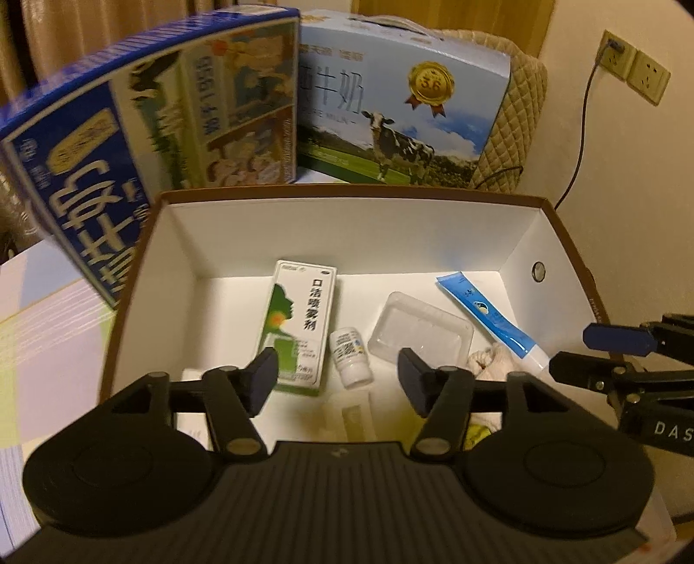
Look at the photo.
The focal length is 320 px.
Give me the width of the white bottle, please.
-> 2.6 centimetres
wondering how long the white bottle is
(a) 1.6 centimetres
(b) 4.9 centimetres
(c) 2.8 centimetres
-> (b) 4.9 centimetres
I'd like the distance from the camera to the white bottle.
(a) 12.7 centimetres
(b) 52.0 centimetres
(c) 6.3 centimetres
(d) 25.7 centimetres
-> (d) 25.7 centimetres
